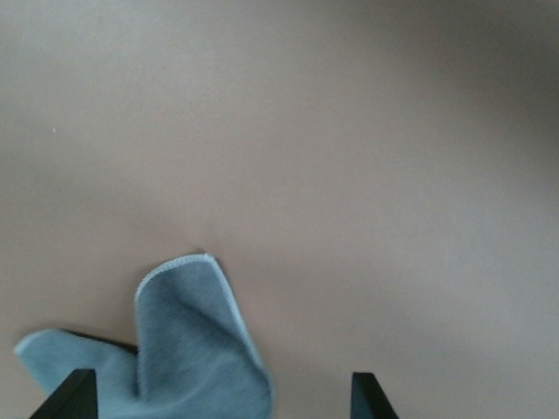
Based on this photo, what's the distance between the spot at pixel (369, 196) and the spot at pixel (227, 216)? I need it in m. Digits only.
0.113

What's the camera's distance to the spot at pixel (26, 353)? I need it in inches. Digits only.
13.2

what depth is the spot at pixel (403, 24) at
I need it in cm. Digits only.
33.4

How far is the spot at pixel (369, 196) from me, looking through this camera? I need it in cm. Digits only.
34.7

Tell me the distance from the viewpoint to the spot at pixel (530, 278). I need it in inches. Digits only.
14.4

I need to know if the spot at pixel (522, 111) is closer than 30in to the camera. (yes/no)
yes

